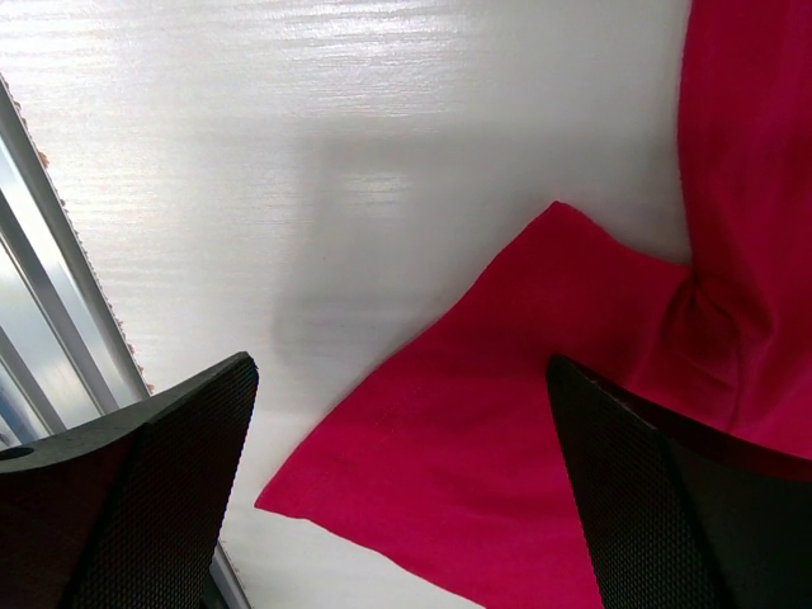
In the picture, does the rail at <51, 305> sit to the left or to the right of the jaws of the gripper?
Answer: left
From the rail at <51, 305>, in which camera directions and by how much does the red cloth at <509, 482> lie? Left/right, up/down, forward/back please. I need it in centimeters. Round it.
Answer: right by 16 cm, down by 7 cm, forward by 2 cm
